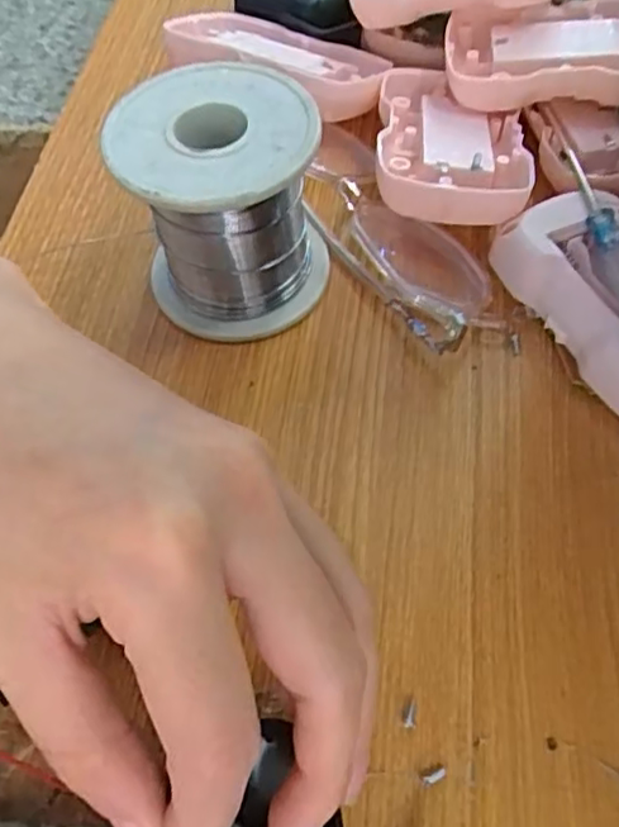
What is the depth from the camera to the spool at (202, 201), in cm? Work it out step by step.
Edges: (214, 62), (214, 341)
Physical size across the line of sight ≈ 9.1 cm
Size in the image = 341 − 62 = 279 px
Focal length ≈ 730 px
Distance from the camera = focal length × physical size ÷ size in the image = 730 × 9.1 ÷ 279 = 23.8 cm
